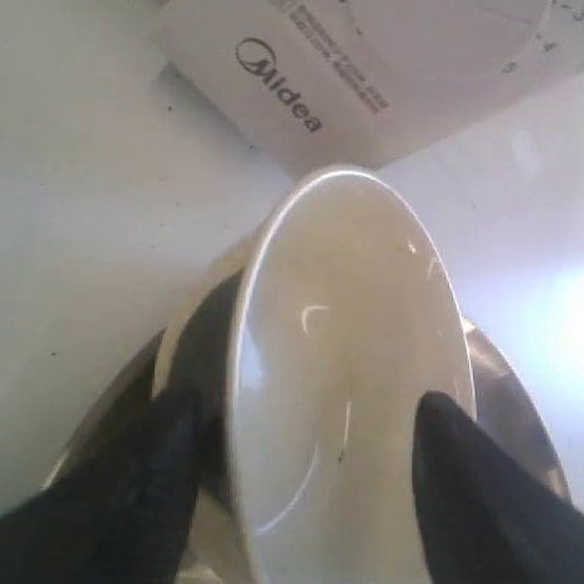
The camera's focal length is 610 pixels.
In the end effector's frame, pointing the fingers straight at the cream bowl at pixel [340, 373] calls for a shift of 1.1 cm to the right and 3.3 cm down.
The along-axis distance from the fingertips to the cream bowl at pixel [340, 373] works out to 8.1 cm.
